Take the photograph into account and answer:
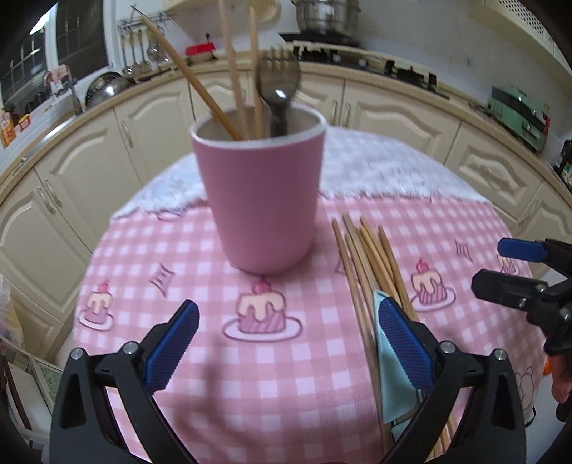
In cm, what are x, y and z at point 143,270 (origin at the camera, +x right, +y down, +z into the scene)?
(-13.4, 2.9, 16.9)

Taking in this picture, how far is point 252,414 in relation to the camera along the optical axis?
105 millimetres

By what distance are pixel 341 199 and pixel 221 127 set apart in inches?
5.81

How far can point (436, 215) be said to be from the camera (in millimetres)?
222

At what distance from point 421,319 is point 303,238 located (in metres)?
0.12

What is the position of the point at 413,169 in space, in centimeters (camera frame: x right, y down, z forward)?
(18.7, -10.4, 27.9)

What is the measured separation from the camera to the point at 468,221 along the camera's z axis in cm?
21.8

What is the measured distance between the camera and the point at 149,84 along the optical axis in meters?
0.67

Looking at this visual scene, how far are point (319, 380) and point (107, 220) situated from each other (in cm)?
112.5

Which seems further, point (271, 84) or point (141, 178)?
point (141, 178)

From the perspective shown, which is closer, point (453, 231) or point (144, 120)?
point (453, 231)

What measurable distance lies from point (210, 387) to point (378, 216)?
0.22 meters

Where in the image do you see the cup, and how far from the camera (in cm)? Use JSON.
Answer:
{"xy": [259, 192], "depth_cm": 11.1}

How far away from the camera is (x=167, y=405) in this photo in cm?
10.1

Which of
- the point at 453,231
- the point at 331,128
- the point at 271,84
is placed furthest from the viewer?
the point at 331,128

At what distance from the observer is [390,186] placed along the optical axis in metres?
0.24

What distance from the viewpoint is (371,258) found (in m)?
0.18

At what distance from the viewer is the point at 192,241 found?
0.19m
